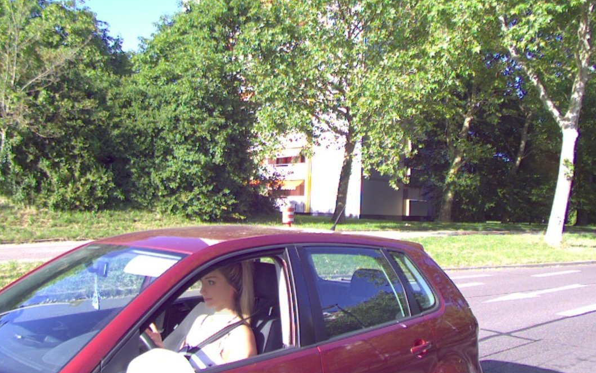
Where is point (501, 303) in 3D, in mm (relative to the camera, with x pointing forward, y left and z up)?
(10473, -3639, -2040)

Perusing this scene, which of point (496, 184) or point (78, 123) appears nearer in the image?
point (78, 123)

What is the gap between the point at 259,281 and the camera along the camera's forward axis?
3.99 m

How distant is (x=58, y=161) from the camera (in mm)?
19664

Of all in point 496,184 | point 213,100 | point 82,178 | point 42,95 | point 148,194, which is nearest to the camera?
point 42,95

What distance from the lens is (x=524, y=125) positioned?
42.5 metres

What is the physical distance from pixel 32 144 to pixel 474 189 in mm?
29585

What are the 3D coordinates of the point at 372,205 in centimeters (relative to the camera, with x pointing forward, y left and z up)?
(4686, -594, -153)

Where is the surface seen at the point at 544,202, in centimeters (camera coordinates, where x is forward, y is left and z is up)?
(4283, -1776, -116)

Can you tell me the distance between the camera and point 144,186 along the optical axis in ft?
70.3

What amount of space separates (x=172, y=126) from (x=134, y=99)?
76.2 inches

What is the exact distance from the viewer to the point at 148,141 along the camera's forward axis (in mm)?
21787

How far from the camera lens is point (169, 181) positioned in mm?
21688

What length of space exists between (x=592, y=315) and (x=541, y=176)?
39.4 m

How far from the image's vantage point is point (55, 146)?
1974 cm

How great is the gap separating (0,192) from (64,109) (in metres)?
3.59

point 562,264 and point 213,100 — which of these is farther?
point 213,100

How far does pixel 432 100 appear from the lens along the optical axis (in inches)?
1205

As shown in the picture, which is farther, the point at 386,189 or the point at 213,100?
the point at 386,189

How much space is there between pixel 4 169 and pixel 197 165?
695cm

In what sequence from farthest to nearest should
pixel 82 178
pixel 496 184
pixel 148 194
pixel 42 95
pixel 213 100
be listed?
pixel 496 184 > pixel 213 100 > pixel 148 194 > pixel 82 178 > pixel 42 95

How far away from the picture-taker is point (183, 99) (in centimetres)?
2223

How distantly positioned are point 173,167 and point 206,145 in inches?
81.4
